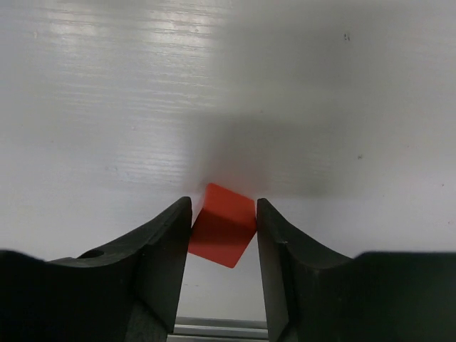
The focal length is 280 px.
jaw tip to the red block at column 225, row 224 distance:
12 mm
